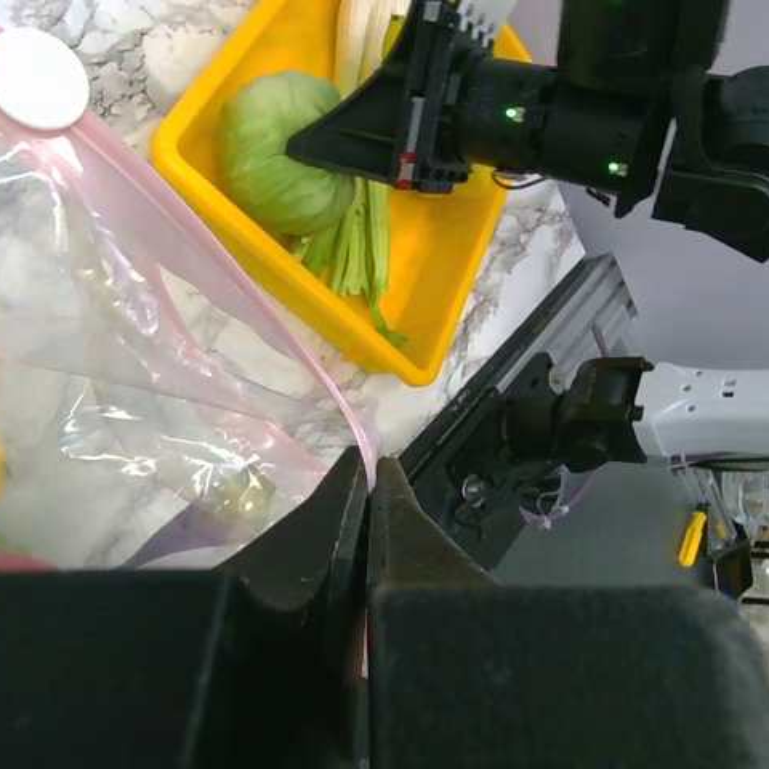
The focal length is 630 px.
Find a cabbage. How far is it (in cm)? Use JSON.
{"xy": [292, 199], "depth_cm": 38.5}
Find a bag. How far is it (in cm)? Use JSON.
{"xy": [68, 423], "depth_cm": 35.7}
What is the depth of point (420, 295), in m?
0.532
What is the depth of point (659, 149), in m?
0.319
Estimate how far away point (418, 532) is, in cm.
9.4
